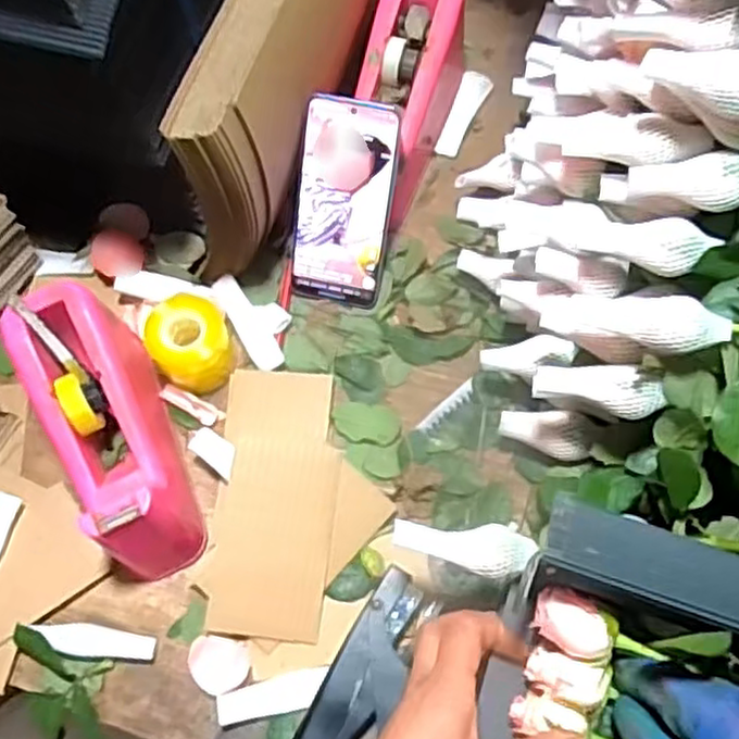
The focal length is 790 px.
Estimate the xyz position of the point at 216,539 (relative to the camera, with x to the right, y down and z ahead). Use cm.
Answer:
(-11.1, 12.3, 57.0)

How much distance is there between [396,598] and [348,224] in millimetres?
288

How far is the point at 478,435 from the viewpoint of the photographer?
0.607m

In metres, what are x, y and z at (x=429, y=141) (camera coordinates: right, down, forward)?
(0.054, -0.203, 0.702)

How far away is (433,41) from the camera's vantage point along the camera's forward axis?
0.657 m

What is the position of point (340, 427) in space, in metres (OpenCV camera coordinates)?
(-0.023, 0.046, 0.615)

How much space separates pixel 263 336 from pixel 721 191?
348 millimetres

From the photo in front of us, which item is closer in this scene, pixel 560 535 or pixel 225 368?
pixel 560 535

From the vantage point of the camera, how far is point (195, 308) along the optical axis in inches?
22.96

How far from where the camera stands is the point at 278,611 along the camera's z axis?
0.560m

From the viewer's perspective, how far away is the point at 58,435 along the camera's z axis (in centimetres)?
53.5

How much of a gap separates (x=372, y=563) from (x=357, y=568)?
1.2 cm

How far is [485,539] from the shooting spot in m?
0.475

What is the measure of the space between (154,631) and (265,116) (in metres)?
0.371

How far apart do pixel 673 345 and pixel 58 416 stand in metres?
0.398

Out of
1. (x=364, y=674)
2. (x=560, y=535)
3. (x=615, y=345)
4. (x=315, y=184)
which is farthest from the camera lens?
(x=315, y=184)

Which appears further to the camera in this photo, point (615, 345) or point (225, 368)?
point (225, 368)

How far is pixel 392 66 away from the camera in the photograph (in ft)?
2.142

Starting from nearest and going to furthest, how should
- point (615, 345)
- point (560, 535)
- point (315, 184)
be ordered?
1. point (560, 535)
2. point (615, 345)
3. point (315, 184)

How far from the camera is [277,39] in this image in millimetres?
516

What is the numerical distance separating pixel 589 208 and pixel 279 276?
26.1cm

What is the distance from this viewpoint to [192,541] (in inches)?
22.90

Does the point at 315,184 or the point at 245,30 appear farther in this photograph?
the point at 315,184
